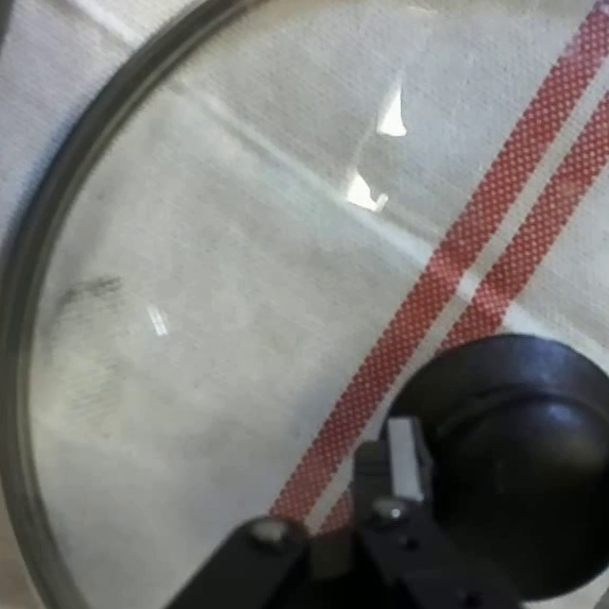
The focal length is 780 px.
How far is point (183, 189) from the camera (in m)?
0.193
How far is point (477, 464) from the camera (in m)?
0.154
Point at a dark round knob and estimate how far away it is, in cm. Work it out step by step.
Position in the image: (537, 522)
Edge pixels: (484, 338), (580, 587)
Apparent span = sqrt((580 - 484)^2 + (587 - 338)^2) = 267 px
True span: about 5.6 cm
Depth = focal length * true span / apparent span = 780 * 5.6 / 267 = 16.4 cm
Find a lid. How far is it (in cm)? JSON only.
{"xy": [210, 309], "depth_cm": 20.0}
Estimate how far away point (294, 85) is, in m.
0.188
